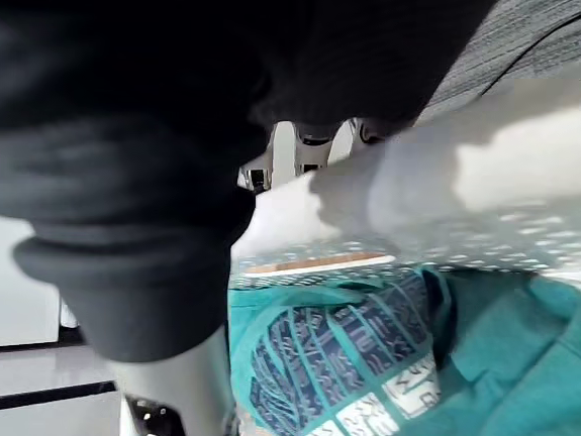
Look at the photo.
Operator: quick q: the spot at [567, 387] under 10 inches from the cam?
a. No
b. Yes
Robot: b.
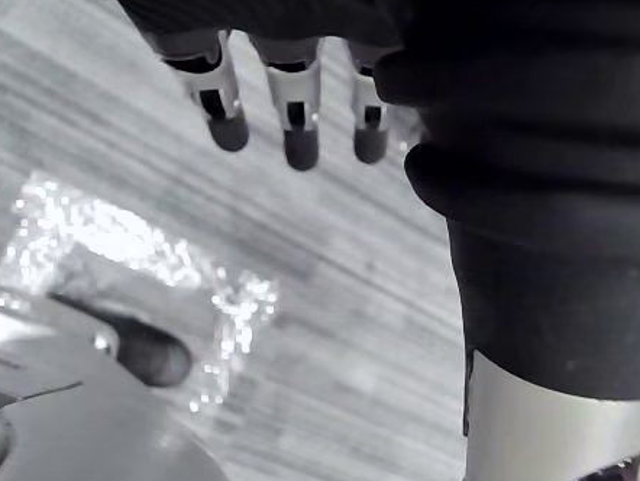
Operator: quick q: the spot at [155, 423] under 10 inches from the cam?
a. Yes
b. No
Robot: a.
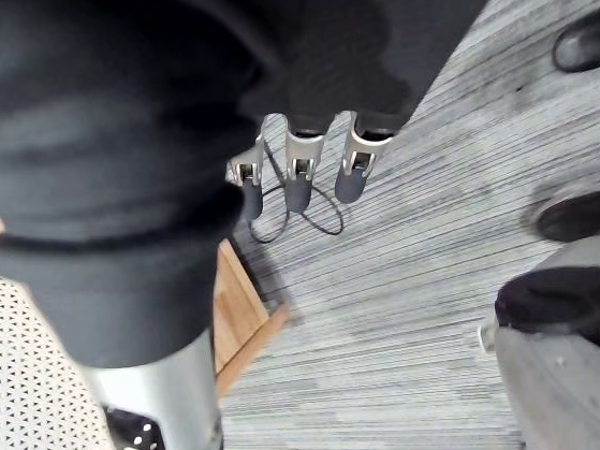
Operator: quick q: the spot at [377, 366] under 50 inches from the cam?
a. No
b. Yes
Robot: b.
